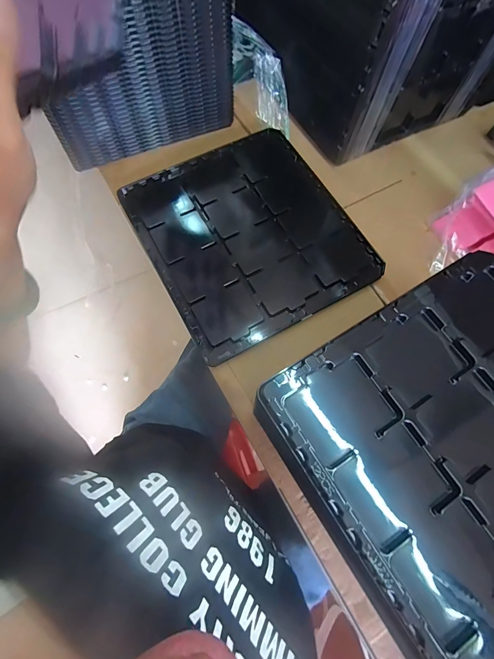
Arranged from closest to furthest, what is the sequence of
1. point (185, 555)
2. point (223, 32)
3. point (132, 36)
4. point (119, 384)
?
point (185, 555) → point (132, 36) → point (223, 32) → point (119, 384)

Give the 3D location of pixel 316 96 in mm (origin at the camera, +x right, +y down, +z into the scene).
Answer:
(130, -438, 604)

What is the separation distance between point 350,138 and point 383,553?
2.038 ft

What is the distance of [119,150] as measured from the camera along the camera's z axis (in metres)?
0.612

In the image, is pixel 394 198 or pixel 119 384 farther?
pixel 119 384

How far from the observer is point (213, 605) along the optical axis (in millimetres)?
231

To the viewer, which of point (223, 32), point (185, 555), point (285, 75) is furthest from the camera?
point (285, 75)

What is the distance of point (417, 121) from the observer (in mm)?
655

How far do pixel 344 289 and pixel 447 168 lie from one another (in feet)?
1.230

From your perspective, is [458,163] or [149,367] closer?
[458,163]

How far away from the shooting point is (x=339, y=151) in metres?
0.595

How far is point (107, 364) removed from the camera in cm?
122.8

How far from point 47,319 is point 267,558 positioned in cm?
114.5

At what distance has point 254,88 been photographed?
626 millimetres

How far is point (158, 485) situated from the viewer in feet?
0.882

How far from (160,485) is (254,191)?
1.674 feet

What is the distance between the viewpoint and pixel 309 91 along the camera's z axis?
607 mm

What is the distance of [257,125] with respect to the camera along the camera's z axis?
654 millimetres

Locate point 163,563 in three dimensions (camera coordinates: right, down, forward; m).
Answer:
(-0.058, 0.164, 0.225)

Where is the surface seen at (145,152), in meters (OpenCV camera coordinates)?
(-0.201, -0.348, 0.634)

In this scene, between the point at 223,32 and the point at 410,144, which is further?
the point at 410,144

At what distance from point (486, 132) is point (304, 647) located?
2.986ft

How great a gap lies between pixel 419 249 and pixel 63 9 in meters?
0.569
